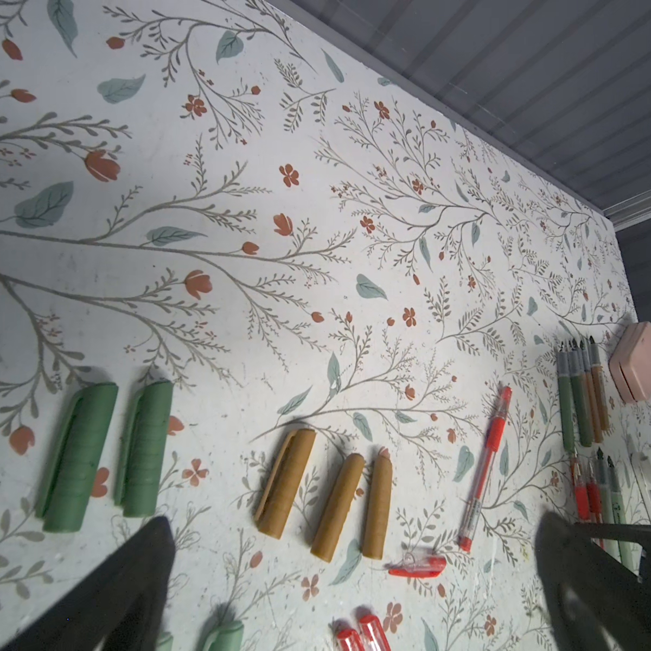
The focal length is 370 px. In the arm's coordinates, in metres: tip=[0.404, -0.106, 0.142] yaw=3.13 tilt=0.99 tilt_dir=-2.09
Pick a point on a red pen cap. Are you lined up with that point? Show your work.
Red pen cap: at (371, 629)
Going straight down, the gripper lands at: (210, 501)
Error right in the picture: about 0.104 m
Error up in the picture: about -0.071 m
Picture right, in the arm's axes = (cos(yaw), sin(yaw)) = (cos(3.13), sin(3.13)) = (-1.000, 0.012)
Picture up, in the arm's axes = (-sin(yaw), cos(yaw)) = (-0.012, -1.000)
Move = error right * picture right + error up * picture up = 0.104 * (-1.000, 0.012) + (-0.071) * (-0.012, -1.000) = (-0.103, 0.072) m
Target = tip + move = (0.404, -0.106) + (-0.103, 0.072) = (0.301, -0.034) m
Length of the move = sqrt((-0.103)^2 + 0.072^2) = 0.126 m
Lined up (within 0.02 m)? 0.126 >= 0.02, so no
